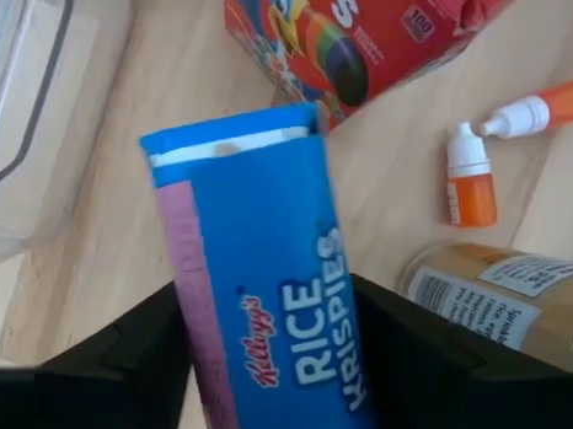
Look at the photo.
Before grasping the small orange-capped bottle at column 529, row 116, should you move the gripper right?
A. Yes B. No
A.

From the fingertips, how far forward (along the gripper axis) is the small orange-capped bottle at column 529, row 116?
A. 9.3 centimetres B. 4.6 centimetres
A.

